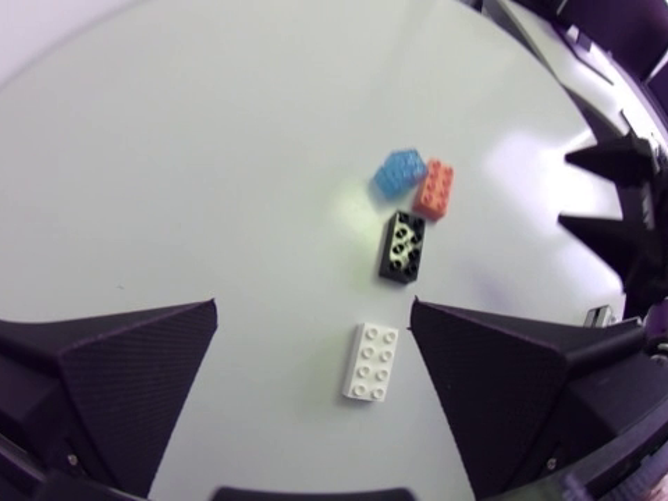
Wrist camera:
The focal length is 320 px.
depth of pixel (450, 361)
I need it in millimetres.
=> About 86 millimetres
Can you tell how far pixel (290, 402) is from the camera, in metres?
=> About 0.237 metres
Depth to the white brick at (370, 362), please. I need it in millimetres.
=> About 246 millimetres
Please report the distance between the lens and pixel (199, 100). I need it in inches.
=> About 12.1 inches
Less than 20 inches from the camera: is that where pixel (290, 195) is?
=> Yep
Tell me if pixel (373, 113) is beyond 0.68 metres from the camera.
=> Nope
